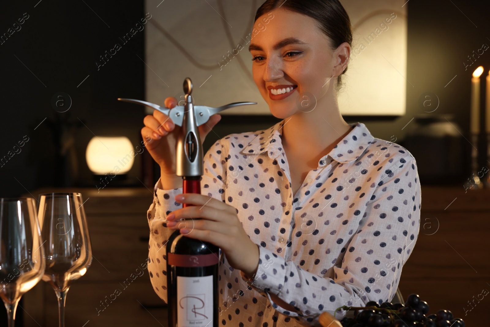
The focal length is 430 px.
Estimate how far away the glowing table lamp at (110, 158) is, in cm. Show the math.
Edges: (85, 155), (134, 155)
Real size ≈ 27.9 cm
Apparent size = 134 − 85 = 49 px
Distance = focal length × real size ÷ apparent size = 430 × 27.9 ÷ 49 = 244.8 cm
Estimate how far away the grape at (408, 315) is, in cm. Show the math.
Edges: (400, 314), (415, 314)
Real size ≈ 2.5 cm
Apparent size = 415 − 400 = 15 px
Distance = focal length × real size ÷ apparent size = 430 × 2.5 ÷ 15 = 71.7 cm
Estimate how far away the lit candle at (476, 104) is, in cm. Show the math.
Edges: (478, 67), (473, 134)
Real size ≈ 37.6 cm
Apparent size = √((478 − 473)² + (134 − 67)²) = 67 px
Distance = focal length × real size ÷ apparent size = 430 × 37.6 ÷ 67 = 241.3 cm
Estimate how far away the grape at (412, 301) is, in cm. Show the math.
Edges: (415, 294), (411, 307)
Real size ≈ 2.4 cm
Apparent size = √((415 − 411)² + (307 − 294)²) = 14 px
Distance = focal length × real size ÷ apparent size = 430 × 2.4 ÷ 14 = 73.7 cm
